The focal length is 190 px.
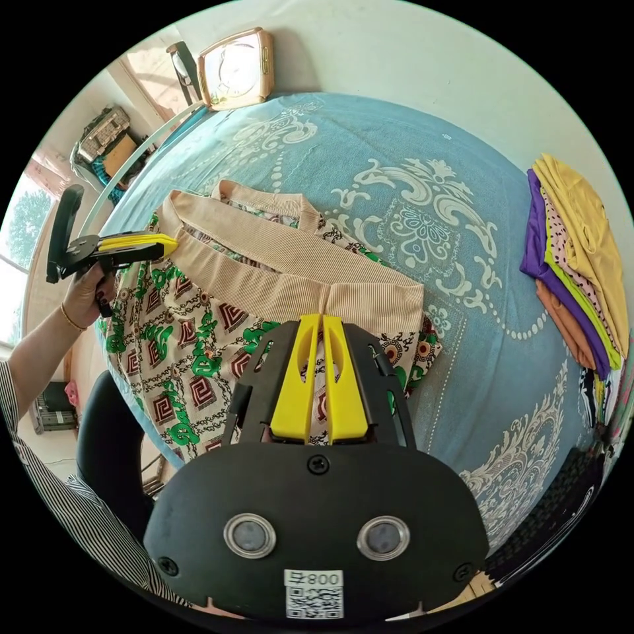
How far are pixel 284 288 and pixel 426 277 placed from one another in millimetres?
167

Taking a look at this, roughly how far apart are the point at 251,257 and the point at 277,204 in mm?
91

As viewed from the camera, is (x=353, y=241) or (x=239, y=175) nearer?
(x=353, y=241)

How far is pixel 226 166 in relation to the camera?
0.908 ft

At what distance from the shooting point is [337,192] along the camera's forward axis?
0.748 ft

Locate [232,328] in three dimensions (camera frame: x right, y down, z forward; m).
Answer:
(-0.097, 0.008, 0.200)

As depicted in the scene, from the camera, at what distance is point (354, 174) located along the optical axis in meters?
0.230

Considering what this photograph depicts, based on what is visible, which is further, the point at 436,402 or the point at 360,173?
the point at 360,173

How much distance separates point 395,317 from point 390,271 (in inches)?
2.10

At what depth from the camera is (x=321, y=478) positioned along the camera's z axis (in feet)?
0.134

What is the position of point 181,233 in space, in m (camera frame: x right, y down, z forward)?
(-0.222, -0.143, 0.234)

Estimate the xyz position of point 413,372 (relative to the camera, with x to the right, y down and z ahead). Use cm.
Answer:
(10.0, 5.3, 17.3)

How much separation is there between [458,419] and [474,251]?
21.8 centimetres

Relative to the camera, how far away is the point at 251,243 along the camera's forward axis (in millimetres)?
222

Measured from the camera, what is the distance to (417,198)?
21.1 cm

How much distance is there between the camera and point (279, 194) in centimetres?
22.7

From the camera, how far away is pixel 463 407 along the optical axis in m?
0.160

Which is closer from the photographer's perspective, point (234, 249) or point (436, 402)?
point (436, 402)

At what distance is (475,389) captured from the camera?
0.161 meters

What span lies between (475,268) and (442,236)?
6.3 centimetres

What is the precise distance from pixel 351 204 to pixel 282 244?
111mm
